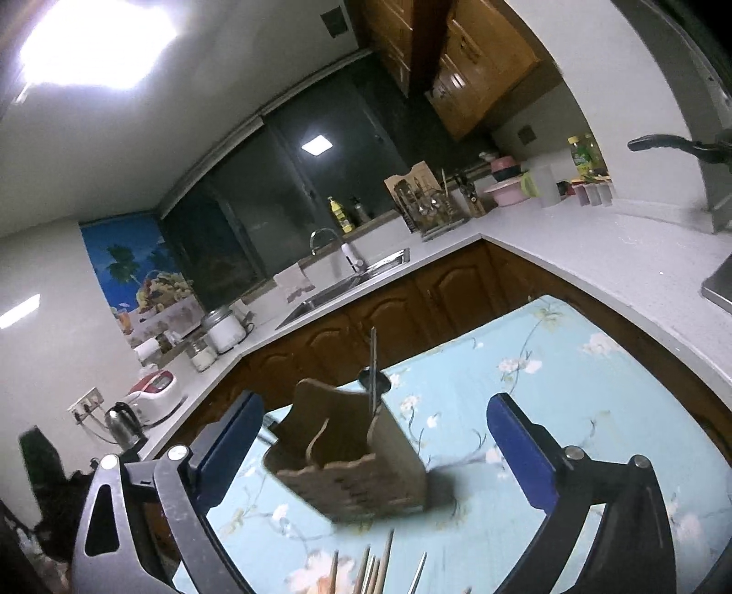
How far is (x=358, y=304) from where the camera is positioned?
1.33m

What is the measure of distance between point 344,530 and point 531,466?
1.073ft

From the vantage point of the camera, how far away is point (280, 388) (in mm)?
1578

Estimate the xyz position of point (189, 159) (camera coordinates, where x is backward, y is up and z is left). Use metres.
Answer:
(-1.653, 1.237, 1.471)

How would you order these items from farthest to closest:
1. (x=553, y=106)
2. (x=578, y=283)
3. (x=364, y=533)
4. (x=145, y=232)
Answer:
(x=145, y=232) > (x=553, y=106) > (x=578, y=283) > (x=364, y=533)

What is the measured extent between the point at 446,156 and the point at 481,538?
1.93 m

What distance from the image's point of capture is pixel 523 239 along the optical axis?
0.75m

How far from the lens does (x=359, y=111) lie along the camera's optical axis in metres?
1.60

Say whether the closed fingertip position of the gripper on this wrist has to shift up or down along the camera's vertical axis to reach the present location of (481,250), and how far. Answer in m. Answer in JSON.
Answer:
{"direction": "up", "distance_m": 0.316}

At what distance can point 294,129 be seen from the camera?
170.0cm

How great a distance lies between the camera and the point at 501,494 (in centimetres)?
23.4

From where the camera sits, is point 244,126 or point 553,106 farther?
point 244,126

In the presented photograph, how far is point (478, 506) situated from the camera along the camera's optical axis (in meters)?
0.23

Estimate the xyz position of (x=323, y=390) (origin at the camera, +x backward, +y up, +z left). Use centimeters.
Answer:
(-29.7, -8.5, 5.3)

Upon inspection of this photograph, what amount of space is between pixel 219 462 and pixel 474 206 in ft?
5.38

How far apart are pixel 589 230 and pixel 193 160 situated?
2.56 meters

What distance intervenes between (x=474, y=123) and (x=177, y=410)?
204.6cm

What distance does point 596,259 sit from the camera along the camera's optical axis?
16.57 inches

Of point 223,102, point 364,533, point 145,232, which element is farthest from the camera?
point 145,232

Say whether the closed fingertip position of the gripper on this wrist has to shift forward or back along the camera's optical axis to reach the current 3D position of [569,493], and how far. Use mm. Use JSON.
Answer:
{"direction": "back", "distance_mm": 81}

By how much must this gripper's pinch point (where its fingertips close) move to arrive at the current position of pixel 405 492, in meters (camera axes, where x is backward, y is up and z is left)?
(-0.127, -0.155, -0.034)

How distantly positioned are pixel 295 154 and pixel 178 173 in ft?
3.48

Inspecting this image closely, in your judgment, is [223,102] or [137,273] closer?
[223,102]

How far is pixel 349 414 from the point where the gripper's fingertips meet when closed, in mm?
186

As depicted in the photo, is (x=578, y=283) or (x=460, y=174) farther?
(x=460, y=174)

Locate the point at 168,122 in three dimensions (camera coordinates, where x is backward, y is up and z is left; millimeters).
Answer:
(-1096, 1195, 1281)

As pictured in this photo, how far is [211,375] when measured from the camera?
1.41 m
